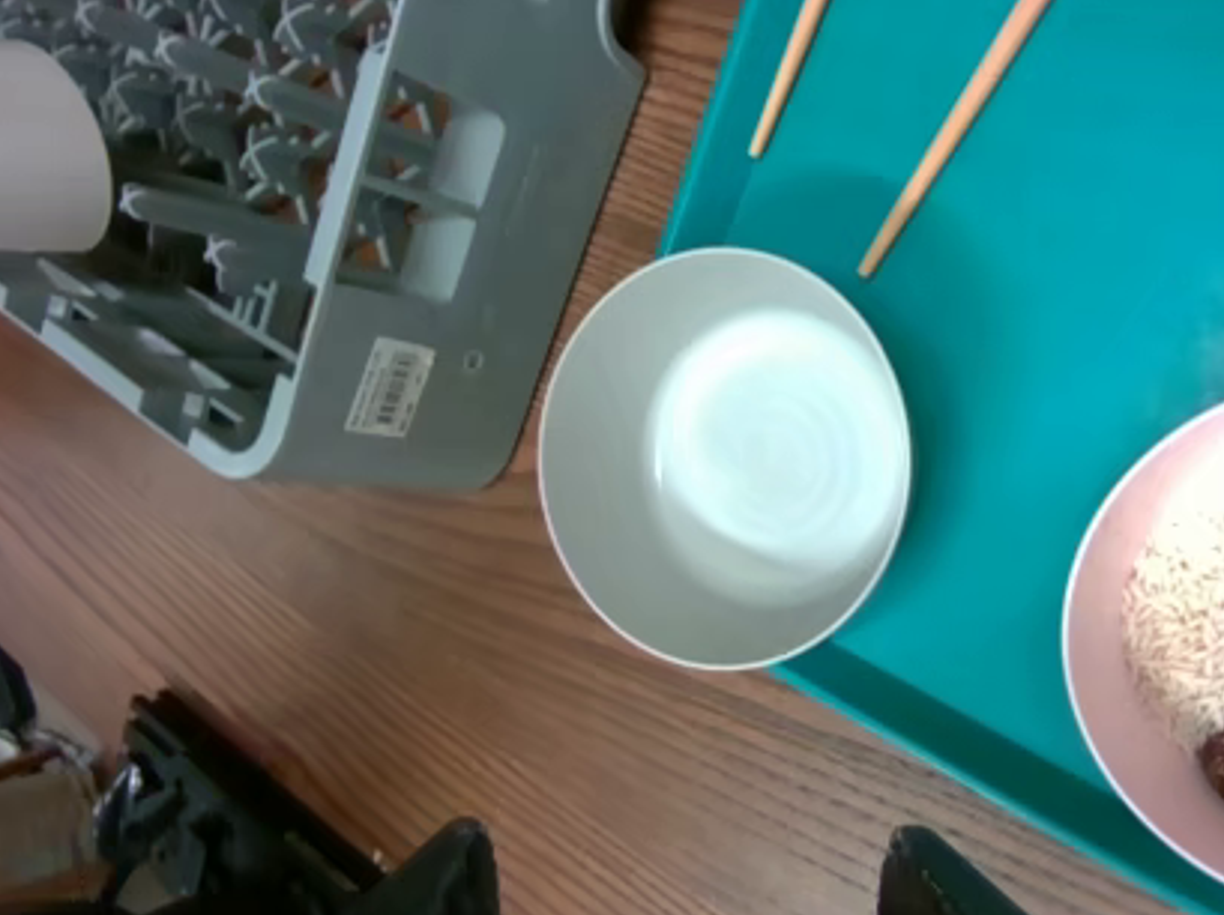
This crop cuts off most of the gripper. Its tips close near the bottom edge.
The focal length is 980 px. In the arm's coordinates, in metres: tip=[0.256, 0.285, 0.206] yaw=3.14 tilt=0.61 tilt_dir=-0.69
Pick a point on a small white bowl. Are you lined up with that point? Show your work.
Small white bowl: at (722, 429)
Where the gripper would land if lowered vertically: (1034, 602)
Error right in the image ≈ -0.099 m
Error up in the image ≈ 0.052 m
Image right, in the arm's axes = (cos(yaw), sin(yaw)) = (cos(3.14), sin(3.14)) = (-1.000, 0.002)
Image up, in the arm's axes = (-sin(yaw), cos(yaw)) = (-0.002, -1.000)
Move = error right × image right + error up × image up = -0.099 × (-1.000, 0.002) + 0.052 × (-0.002, -1.000) = (0.099, -0.052) m
Goal = tip + move = (0.256, 0.285) + (0.099, -0.052) = (0.355, 0.233) m
Distance to move = √(0.099² + (-0.052)²) = 0.112 m
Lined up (within 0.02 m)? 0.112 ≥ 0.02, so no
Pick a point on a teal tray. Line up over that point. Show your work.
Teal tray: at (1219, 222)
Where the gripper would land if lowered vertically: (1034, 602)
Error right in the image ≈ 0.045 m
Error up in the image ≈ 0.103 m
Image right, in the arm's axes = (cos(yaw), sin(yaw)) = (cos(3.14), sin(3.14)) = (-1.000, 0.002)
Image up, in the arm's axes = (-sin(yaw), cos(yaw)) = (-0.002, -1.000)
Move = error right × image right + error up × image up = 0.045 × (-1.000, 0.002) + 0.103 × (-0.002, -1.000) = (-0.045, -0.103) m
Goal = tip + move = (0.256, 0.285) + (-0.045, -0.103) = (0.211, 0.182) m
Distance to move = √((-0.045)² + (-0.103)²) = 0.112 m
Already lined up (within 0.02 m)? 0.112 ≥ 0.02, so no
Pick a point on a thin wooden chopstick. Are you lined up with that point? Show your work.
Thin wooden chopstick: at (968, 115)
Where the gripper would land if lowered vertically: (1034, 602)
Error right in the image ≈ -0.020 m
Error up in the image ≈ 0.140 m
Image right, in the arm's axes = (cos(yaw), sin(yaw)) = (cos(3.14), sin(3.14)) = (-1.000, 0.002)
Image up, in the arm's axes = (-sin(yaw), cos(yaw)) = (-0.002, -1.000)
Move = error right × image right + error up × image up = -0.020 × (-1.000, 0.002) + 0.140 × (-0.002, -1.000) = (0.020, -0.140) m
Goal = tip + move = (0.256, 0.285) + (0.020, -0.140) = (0.276, 0.145) m
Distance to move = √(0.020² + (-0.140)²) = 0.141 m
Lined up (within 0.02 m)? 0.141 ≥ 0.02, so no
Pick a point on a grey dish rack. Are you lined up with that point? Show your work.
Grey dish rack: at (369, 133)
Where the gripper would land if lowered vertically: (1034, 602)
Error right in the image ≈ -0.154 m
Error up in the image ≈ 0.128 m
Image right, in the arm's axes = (cos(yaw), sin(yaw)) = (cos(3.14), sin(3.14)) = (-1.000, 0.002)
Image up, in the arm's axes = (-sin(yaw), cos(yaw)) = (-0.002, -1.000)
Move = error right × image right + error up × image up = -0.154 × (-1.000, 0.002) + 0.128 × (-0.002, -1.000) = (0.154, -0.128) m
Goal = tip + move = (0.256, 0.285) + (0.154, -0.128) = (0.410, 0.157) m
Distance to move = √(0.154² + (-0.128)²) = 0.200 m
Lined up (within 0.02 m)? 0.200 ≥ 0.02, so no
